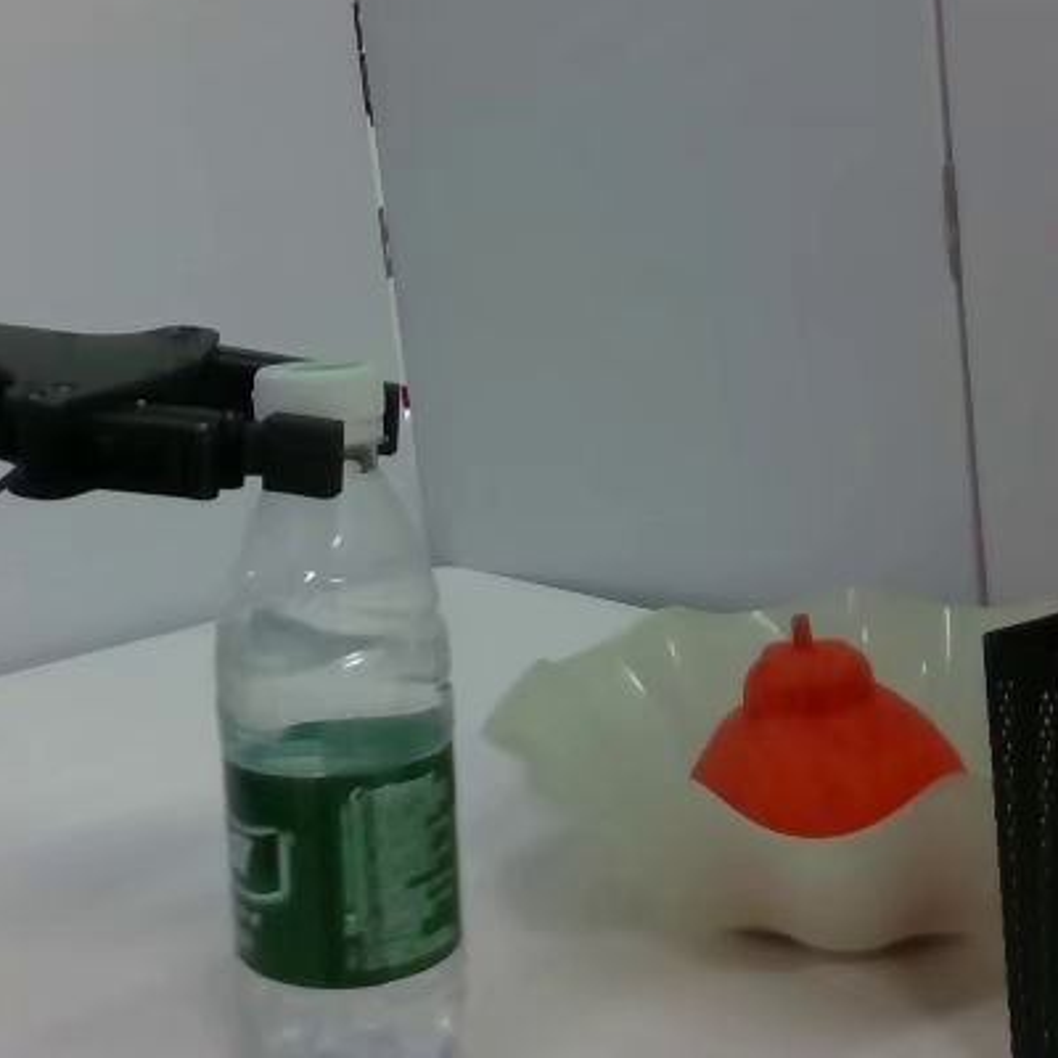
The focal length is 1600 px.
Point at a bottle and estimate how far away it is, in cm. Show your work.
Position in the image: (329, 636)
Endpoints: (221, 716), (451, 706)
Apparent size = √((451 − 221)² + (716 − 706)²) = 230 px
True size ≈ 5.7 cm
Depth = focal length × true size ÷ apparent size = 1600 × 5.7 ÷ 230 = 39.7 cm
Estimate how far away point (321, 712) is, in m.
0.39
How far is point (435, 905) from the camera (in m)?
0.40
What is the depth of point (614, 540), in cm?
86.1
